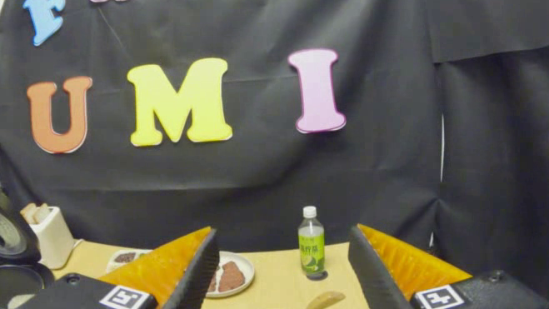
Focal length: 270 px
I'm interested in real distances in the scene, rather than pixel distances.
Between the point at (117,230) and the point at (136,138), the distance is 395 millimeters.
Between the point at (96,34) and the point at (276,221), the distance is 1002 millimeters.
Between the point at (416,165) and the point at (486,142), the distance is 280 millimeters.
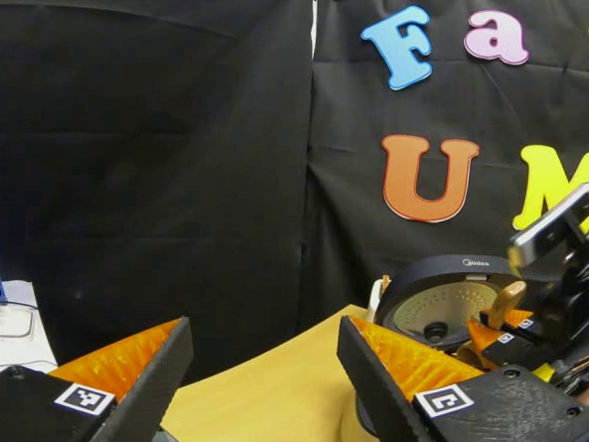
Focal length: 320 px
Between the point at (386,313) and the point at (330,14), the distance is 1220 millimeters.
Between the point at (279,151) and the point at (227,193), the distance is 242 millimeters.
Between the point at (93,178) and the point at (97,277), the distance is 309 millimeters.
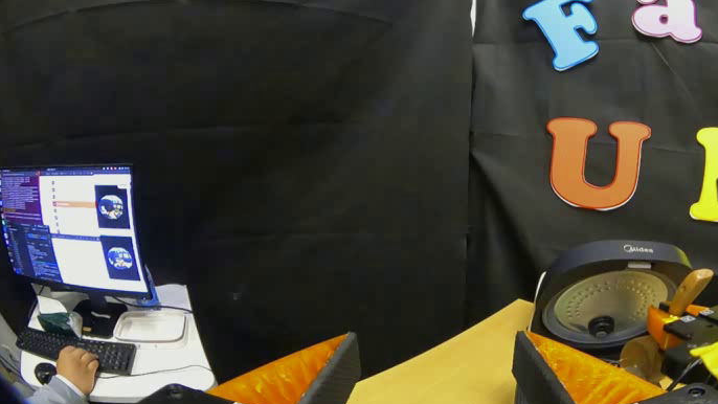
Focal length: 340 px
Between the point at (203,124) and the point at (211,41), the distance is 235 millimeters.
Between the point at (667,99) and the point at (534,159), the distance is 471 millimeters.
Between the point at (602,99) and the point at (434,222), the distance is 686 millimeters.
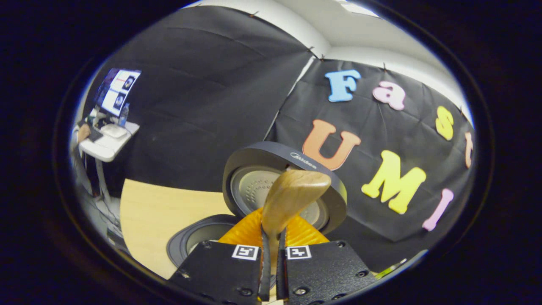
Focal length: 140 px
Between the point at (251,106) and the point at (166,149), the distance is 754 millimeters.
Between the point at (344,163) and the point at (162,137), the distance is 1243 millimeters.
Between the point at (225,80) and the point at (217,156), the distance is 695 millimeters.
